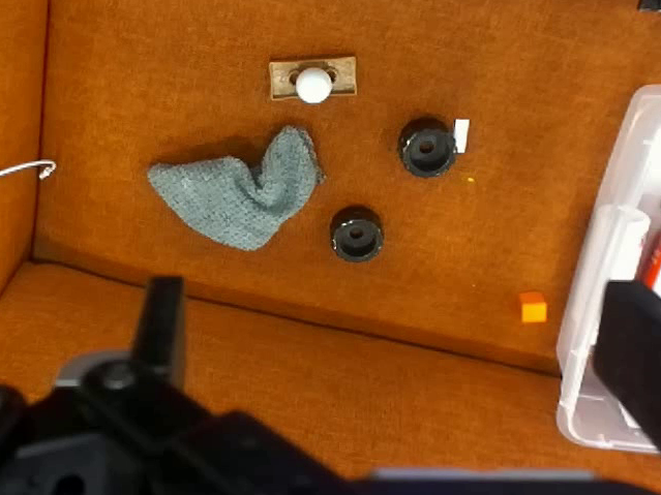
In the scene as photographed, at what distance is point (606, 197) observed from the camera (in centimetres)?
84.4

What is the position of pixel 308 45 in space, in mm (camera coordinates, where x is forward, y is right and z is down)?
(783, -23, -210)

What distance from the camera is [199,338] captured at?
2.868 feet

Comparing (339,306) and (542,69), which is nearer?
(542,69)

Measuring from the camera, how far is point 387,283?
915 millimetres

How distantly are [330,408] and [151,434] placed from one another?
2.471 feet

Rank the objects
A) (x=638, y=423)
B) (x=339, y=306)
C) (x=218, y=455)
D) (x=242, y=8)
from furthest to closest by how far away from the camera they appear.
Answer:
(x=339, y=306) → (x=242, y=8) → (x=638, y=423) → (x=218, y=455)

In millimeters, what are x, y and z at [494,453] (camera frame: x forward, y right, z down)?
(841, 173, 219)

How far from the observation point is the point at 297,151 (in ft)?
2.634

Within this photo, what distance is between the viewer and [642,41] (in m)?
0.798

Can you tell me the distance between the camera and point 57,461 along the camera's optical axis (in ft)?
0.358

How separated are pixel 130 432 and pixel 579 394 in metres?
0.816

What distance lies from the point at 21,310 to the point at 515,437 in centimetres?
56.4

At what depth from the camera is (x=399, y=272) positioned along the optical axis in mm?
909

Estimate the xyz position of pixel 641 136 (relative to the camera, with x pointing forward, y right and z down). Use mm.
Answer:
(784, 306, -111)

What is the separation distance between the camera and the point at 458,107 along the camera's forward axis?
822 mm

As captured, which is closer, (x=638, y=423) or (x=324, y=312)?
(x=638, y=423)

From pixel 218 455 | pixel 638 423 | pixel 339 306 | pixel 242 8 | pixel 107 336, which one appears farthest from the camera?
pixel 339 306

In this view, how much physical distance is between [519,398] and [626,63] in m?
0.388

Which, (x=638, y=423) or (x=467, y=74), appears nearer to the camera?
(x=638, y=423)

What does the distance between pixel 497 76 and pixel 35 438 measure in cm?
76.2

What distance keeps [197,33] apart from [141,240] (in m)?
0.258

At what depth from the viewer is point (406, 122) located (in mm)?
827
